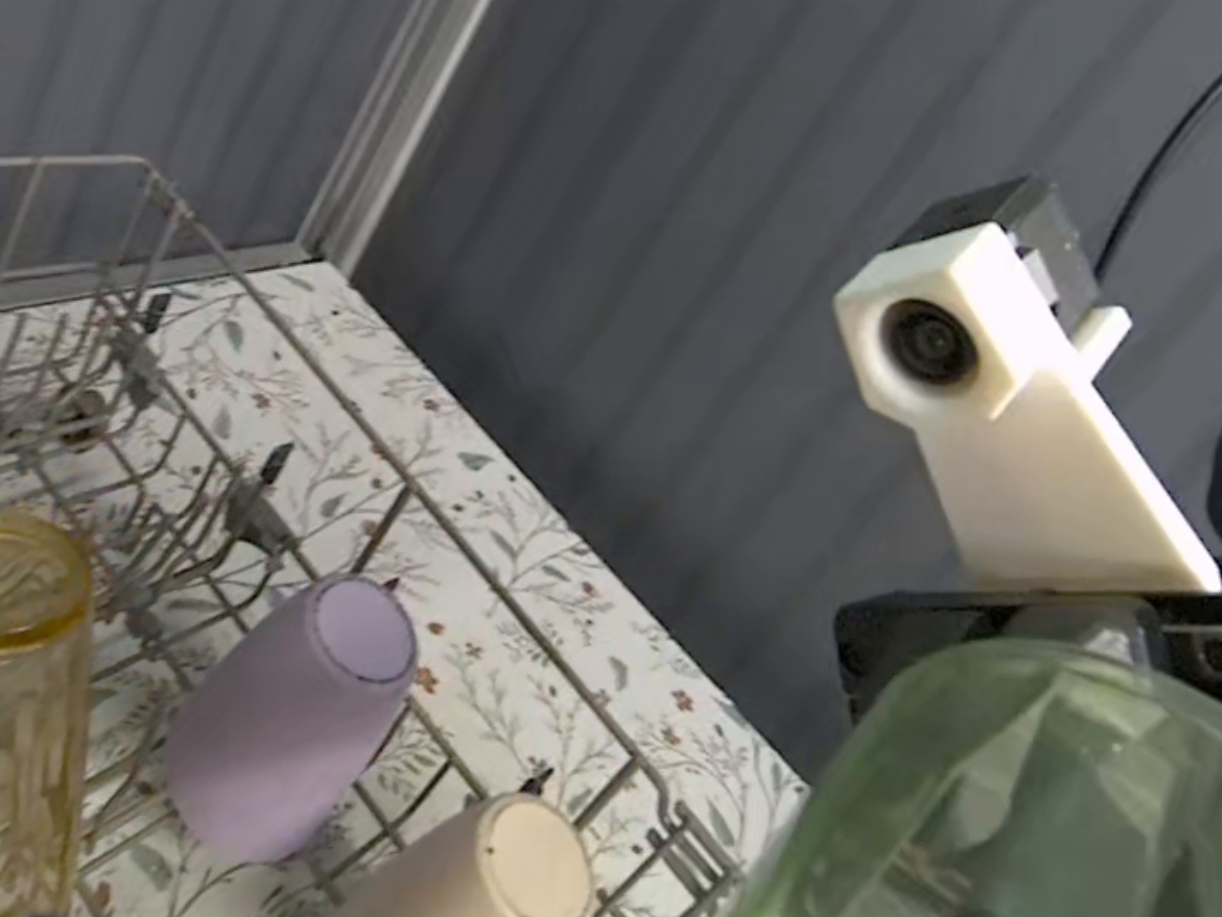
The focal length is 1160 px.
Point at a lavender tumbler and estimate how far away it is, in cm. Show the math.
Pixel: (289, 715)
Edge pixels: (190, 836), (396, 596)
Size in the image = √((396 − 190)² + (836 − 596)²) = 316 px
Actual size ≈ 12.7 cm
Depth = focal length × actual size ÷ size in the image = 1160 × 12.7 ÷ 316 = 46.6 cm
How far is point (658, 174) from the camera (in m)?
0.823
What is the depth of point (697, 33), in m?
0.790
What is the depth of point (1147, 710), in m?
0.149
